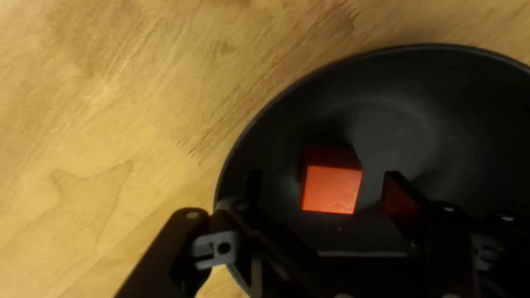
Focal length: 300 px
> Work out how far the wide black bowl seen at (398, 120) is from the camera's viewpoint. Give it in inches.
Roughly 7.2 inches
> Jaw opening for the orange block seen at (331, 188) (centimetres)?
Roughly 3.3 centimetres
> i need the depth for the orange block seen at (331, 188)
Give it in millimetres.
Roughly 173 millimetres
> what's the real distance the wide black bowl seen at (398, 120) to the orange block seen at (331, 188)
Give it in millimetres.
Roughly 59 millimetres
